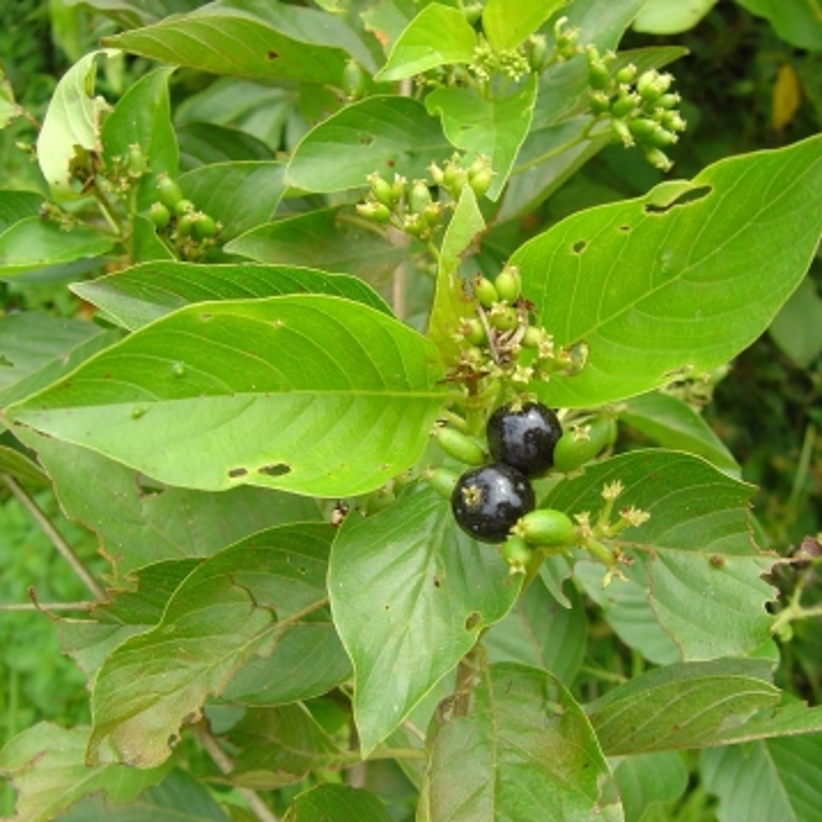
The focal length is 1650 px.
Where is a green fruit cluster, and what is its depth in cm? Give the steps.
Position in the image: (182, 221)
Opposite edges: (157, 180), (203, 253)
Size in the image = sqrt((203 - 157)**2 + (253 - 180)**2) = 86 px
Real size ~ 1.4 cm
Depth = focal length * real size / size in the image = 1650 * 1.4 / 86 = 26.9 cm
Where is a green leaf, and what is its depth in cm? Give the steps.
Position in the image: (256, 398)
Opposite edges: (12, 412), (444, 393)
Size in the image = sqrt((444 - 12)**2 + (412 - 393)**2) = 432 px
Real size ~ 5.4 cm
Depth = focal length * real size / size in the image = 1650 * 5.4 / 432 = 20.6 cm
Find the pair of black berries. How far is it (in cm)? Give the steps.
Position in the image: (508, 471)
Opposite edges: (471, 536), (543, 405)
Size in the image = sqrt((543 - 471)**2 + (536 - 405)**2) = 149 px
Real size ~ 2.0 cm
Depth = focal length * real size / size in the image = 1650 * 2.0 / 149 = 22.1 cm
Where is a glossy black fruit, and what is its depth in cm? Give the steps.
Position in the image: (492, 501)
Opposite edges: (458, 520), (529, 481)
Size in the image = sqrt((529 - 458)**2 + (520 - 481)**2) = 81 px
Real size ~ 1.1 cm
Depth = focal length * real size / size in the image = 1650 * 1.1 / 81 = 22.4 cm
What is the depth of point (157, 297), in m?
0.222
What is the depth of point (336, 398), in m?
0.215
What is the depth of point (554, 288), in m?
0.224
